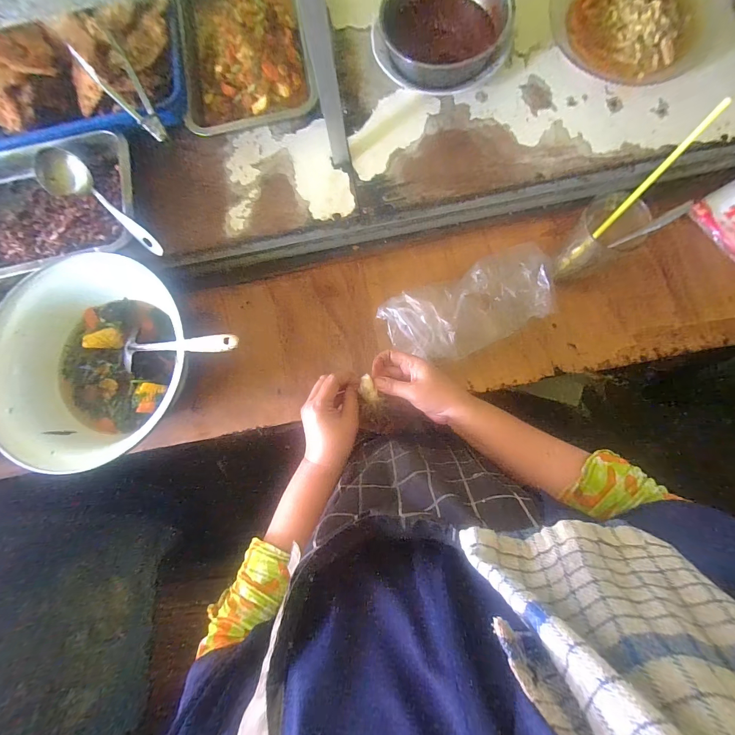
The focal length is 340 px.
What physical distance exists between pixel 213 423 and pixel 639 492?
1.759 feet

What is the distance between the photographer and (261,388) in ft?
1.72

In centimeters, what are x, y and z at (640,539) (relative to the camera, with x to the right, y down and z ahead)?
(14.6, 9.2, 18.0)

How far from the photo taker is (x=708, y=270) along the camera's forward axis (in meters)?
0.48

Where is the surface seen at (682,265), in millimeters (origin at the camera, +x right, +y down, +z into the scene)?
(459, -148, 490)

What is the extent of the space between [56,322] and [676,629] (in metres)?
0.72

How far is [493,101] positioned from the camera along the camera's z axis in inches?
20.07

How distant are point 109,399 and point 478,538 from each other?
0.55 metres

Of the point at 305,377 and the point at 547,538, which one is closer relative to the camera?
the point at 547,538

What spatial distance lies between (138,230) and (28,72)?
30.7cm

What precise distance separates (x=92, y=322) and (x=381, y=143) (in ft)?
1.73

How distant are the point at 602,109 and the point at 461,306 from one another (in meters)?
0.36

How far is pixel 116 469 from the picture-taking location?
0.41 metres

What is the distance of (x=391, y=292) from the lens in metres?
0.53

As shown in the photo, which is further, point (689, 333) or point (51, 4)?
point (689, 333)

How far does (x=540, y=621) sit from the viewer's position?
0.14 m

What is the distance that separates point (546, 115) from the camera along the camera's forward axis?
50.0cm

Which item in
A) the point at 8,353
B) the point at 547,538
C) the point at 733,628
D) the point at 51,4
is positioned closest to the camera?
the point at 733,628

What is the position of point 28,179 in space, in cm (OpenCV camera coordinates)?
(-54.1, -30.0, 53.6)

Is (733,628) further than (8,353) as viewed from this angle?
No

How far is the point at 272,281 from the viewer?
0.53m

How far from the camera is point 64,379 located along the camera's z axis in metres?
0.51

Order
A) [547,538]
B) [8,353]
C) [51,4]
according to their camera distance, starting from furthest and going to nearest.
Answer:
[8,353] → [51,4] → [547,538]
